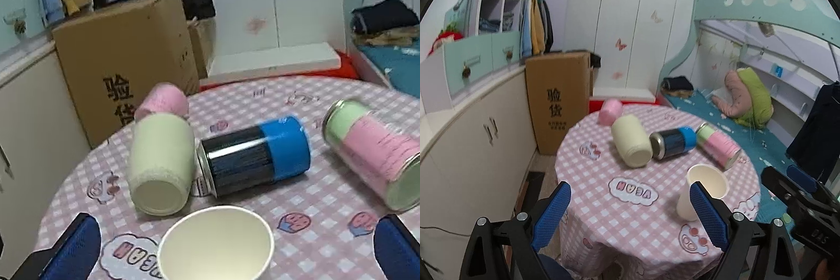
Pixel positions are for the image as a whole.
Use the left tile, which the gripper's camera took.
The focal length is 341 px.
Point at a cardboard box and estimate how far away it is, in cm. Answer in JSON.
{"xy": [125, 72], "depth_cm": 116.2}
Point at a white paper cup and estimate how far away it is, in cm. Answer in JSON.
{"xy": [221, 273], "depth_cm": 22.3}
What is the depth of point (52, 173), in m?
1.080
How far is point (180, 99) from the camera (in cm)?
52.4
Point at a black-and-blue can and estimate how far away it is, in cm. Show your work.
Location: (254, 155)
Edges: (202, 172), (307, 141)
Span in the image = √((307 - 202)² + (172 - 141)²) = 109 px
Actual span ≈ 11.3 cm
Distance from the camera = focal length · actual span / span in the image = 341 · 11.3 / 109 = 35.4 cm
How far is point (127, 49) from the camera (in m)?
1.116
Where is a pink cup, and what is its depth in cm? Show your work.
Location: (163, 101)
Edges: (143, 102), (187, 99)
Span in the image = √((187 - 143)² + (102 - 99)²) = 44 px
Actual span ≈ 7.1 cm
Distance from the camera = focal length · actual span / span in the image = 341 · 7.1 / 44 = 55.0 cm
